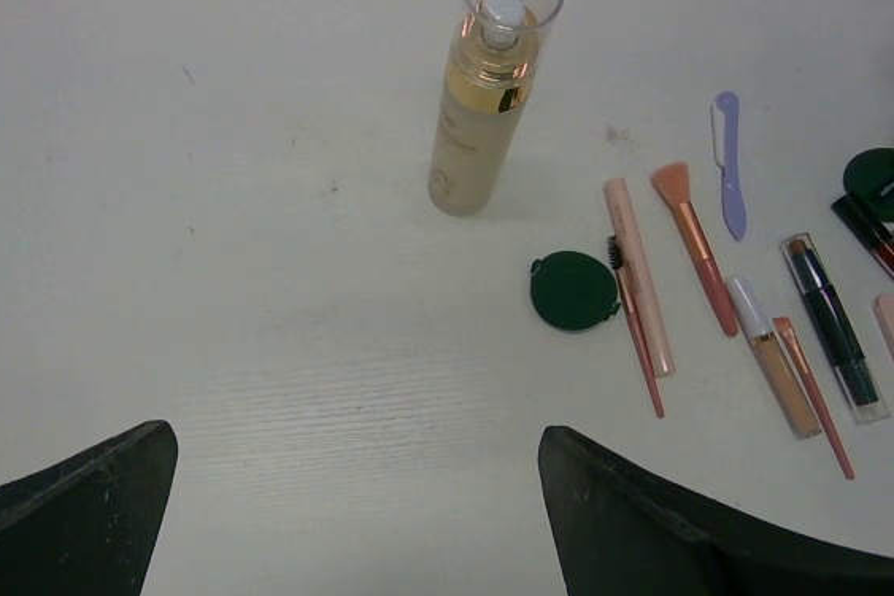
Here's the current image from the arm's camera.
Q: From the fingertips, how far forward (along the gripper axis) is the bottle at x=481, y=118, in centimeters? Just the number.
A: 19.8
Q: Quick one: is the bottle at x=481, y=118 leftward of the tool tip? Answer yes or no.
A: no
